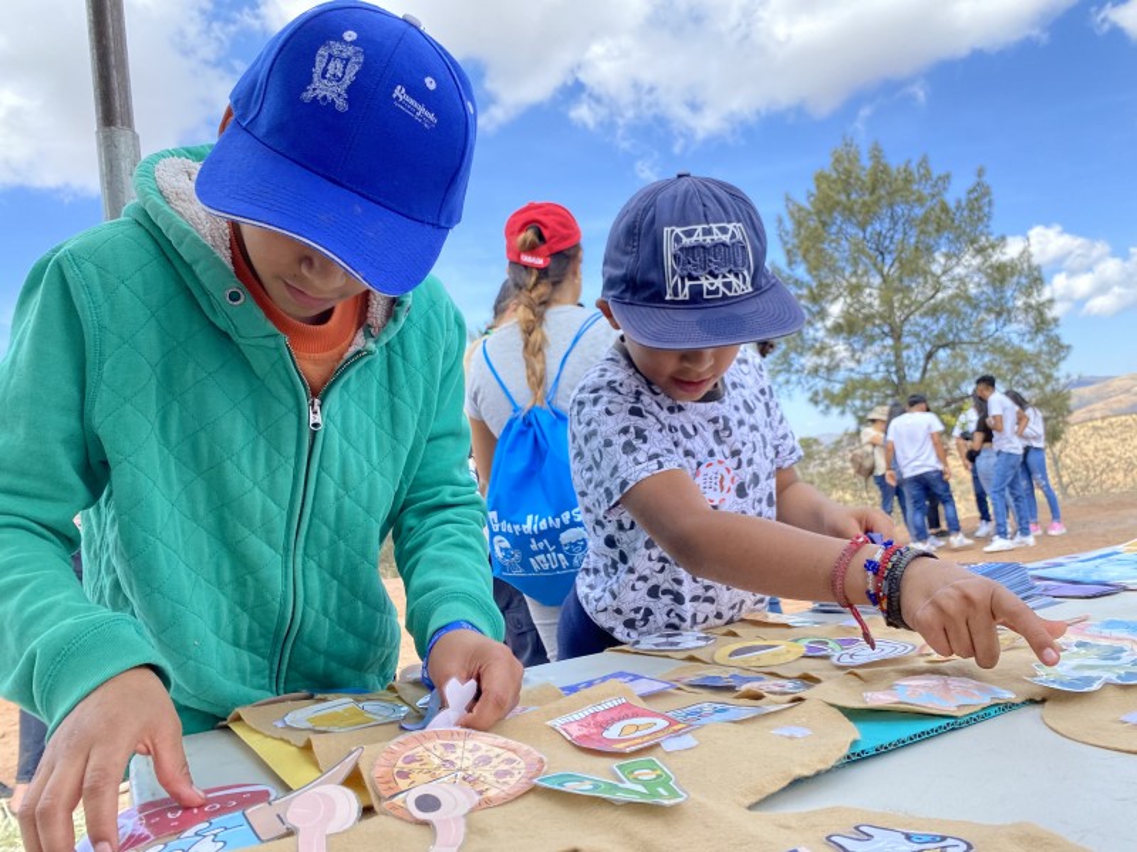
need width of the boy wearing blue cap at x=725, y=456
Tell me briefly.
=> Best guess: 1.1 feet.
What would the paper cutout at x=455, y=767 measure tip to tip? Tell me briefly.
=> About 0.5 feet.
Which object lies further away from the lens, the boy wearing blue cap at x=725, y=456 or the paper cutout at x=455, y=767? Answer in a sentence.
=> The boy wearing blue cap is the farther one.
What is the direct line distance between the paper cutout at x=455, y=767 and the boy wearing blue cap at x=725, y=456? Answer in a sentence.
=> The distance is about 2.3 feet.
